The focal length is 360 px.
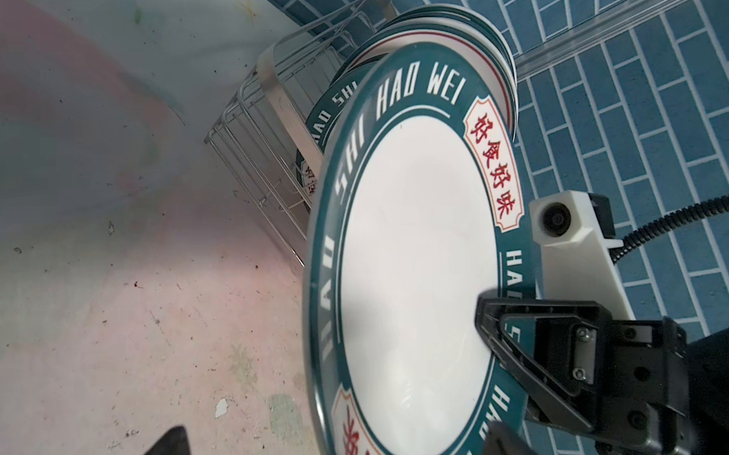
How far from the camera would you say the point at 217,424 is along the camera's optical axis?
0.24m

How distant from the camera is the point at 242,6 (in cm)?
38.2

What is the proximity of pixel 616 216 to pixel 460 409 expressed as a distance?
2.116ft

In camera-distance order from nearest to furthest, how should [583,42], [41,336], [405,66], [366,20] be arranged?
[405,66], [41,336], [366,20], [583,42]

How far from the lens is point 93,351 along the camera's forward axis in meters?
0.19

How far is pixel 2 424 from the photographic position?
0.506 ft

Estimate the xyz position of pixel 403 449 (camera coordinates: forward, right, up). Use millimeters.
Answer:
(140, 14, -81)

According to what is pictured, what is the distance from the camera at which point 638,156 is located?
2.166ft

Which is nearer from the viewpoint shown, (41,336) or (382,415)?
(382,415)

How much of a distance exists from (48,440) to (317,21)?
51.1 cm

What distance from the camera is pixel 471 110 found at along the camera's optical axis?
0.573 feet

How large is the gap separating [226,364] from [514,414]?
194mm

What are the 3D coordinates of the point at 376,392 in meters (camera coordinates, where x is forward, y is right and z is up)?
(0.131, 0.003, -0.056)

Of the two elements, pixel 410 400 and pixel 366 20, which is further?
pixel 366 20

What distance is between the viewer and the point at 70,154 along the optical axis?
207 mm

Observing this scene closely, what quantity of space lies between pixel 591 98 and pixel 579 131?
5.8 centimetres

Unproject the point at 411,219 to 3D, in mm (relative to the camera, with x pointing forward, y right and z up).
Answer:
(156, 19, 3)

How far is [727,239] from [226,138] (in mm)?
729

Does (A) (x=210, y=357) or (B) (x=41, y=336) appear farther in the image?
(A) (x=210, y=357)

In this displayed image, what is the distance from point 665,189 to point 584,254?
0.56 meters

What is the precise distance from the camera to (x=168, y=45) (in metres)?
0.29

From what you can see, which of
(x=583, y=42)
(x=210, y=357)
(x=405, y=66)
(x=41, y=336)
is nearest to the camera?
(x=405, y=66)

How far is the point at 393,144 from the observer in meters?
0.13
